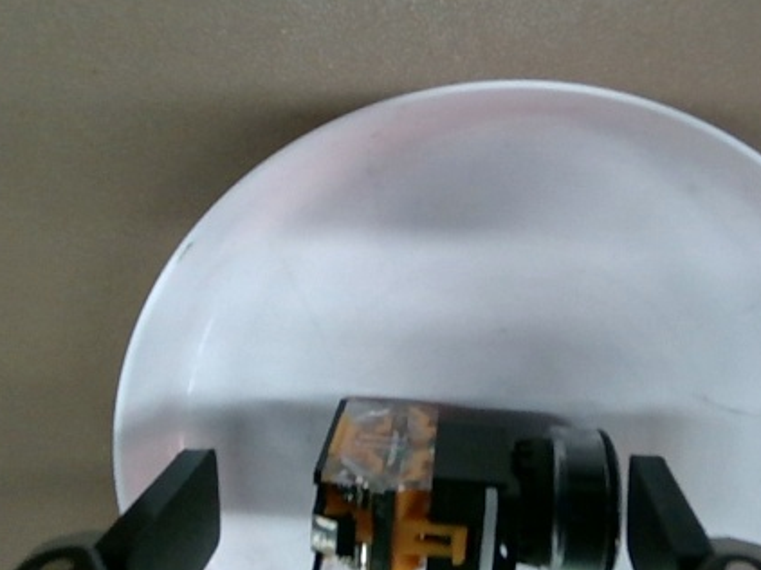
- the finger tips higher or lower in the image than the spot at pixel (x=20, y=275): lower
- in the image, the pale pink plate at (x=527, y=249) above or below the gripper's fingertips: above
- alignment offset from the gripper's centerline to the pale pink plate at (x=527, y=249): right: 2.4 cm / up: 5.1 cm
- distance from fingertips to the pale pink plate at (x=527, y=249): 5.7 cm
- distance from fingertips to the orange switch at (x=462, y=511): 2.1 cm
